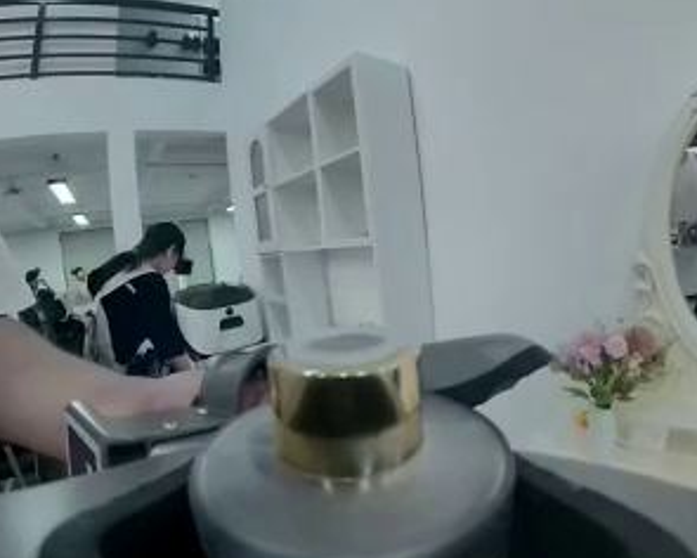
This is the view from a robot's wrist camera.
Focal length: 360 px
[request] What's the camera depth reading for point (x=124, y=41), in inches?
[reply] 98.3
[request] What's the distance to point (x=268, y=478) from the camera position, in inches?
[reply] 3.2
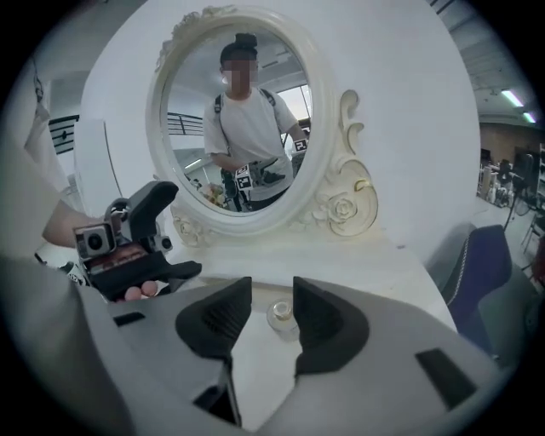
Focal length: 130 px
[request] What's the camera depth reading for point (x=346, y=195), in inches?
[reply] 9.2
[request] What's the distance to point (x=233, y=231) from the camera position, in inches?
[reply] 13.6
